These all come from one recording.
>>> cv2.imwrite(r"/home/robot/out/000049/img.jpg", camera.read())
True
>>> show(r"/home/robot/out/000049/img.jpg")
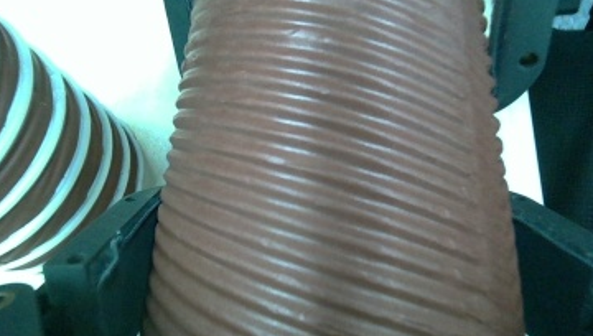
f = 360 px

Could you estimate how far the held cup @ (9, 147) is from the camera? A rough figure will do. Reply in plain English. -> About 103 mm.
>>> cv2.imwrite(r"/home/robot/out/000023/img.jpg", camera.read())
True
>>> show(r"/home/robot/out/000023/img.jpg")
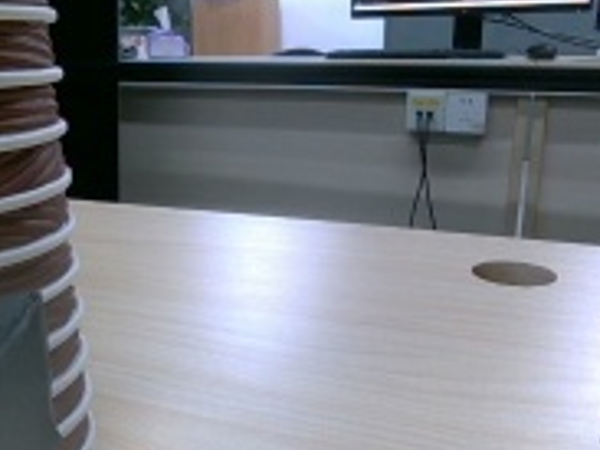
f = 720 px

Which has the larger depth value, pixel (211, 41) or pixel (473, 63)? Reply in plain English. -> Pixel (211, 41) is farther.
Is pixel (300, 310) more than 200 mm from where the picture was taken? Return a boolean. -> True
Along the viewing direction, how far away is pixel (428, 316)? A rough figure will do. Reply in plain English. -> About 367 mm from the camera.
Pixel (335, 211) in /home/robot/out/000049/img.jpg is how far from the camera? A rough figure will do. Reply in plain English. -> The camera is 50 mm from pixel (335, 211) in /home/robot/out/000049/img.jpg.
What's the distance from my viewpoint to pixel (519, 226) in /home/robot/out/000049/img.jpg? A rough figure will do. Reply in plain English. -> 69 mm from the camera.
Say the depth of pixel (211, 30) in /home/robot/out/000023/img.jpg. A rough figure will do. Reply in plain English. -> The camera is 4732 mm from pixel (211, 30) in /home/robot/out/000023/img.jpg.
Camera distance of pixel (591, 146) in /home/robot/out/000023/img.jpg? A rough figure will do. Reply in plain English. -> It's 1509 mm away.
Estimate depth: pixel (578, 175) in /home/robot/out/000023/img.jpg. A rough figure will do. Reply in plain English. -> Roughly 1532 mm.
